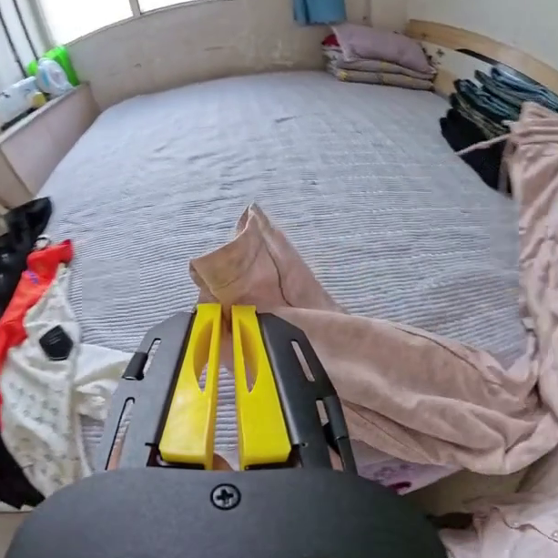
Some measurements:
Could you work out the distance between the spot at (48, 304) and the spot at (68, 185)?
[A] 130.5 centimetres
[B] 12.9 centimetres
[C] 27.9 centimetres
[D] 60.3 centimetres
[D]
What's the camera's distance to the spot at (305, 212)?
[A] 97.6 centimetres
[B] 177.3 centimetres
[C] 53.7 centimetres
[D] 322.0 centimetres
[C]
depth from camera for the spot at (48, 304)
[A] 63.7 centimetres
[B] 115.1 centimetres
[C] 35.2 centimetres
[C]
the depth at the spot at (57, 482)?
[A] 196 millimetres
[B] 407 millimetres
[A]
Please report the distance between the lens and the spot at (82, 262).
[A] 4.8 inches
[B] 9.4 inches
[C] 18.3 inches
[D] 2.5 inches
[C]
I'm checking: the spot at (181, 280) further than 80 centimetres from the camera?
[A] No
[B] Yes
[A]
